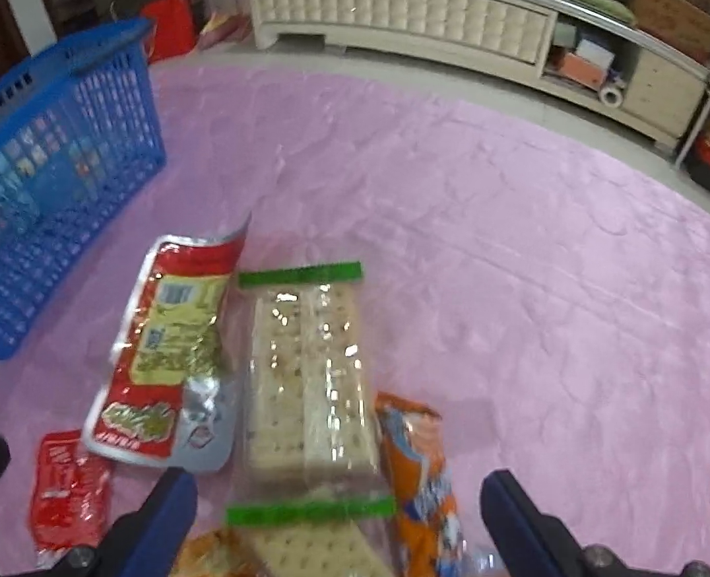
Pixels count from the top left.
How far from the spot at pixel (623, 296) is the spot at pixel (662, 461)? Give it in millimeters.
roughly 98 millimeters
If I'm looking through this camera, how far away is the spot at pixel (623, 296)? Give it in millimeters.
roughly 206 millimeters
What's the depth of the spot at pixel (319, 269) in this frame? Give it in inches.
roughly 7.9 inches
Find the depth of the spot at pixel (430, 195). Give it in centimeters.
roughly 24.7 centimeters
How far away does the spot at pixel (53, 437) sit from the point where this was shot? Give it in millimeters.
roughly 153 millimeters
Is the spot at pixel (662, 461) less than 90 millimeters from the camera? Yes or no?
no
